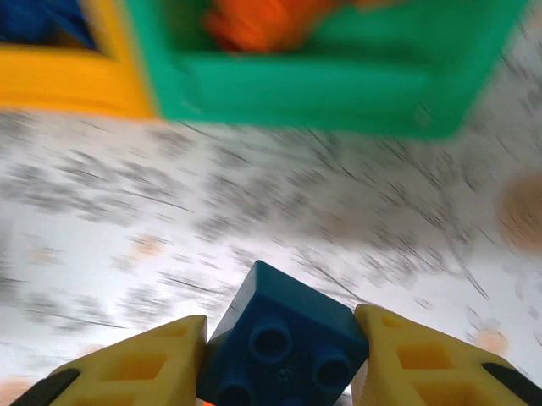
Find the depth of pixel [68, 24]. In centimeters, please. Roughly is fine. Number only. 15
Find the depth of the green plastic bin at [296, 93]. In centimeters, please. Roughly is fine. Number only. 12
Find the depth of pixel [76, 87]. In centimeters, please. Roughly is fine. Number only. 13
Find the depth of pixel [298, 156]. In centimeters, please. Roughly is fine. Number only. 16
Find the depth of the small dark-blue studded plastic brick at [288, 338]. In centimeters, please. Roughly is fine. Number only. 7
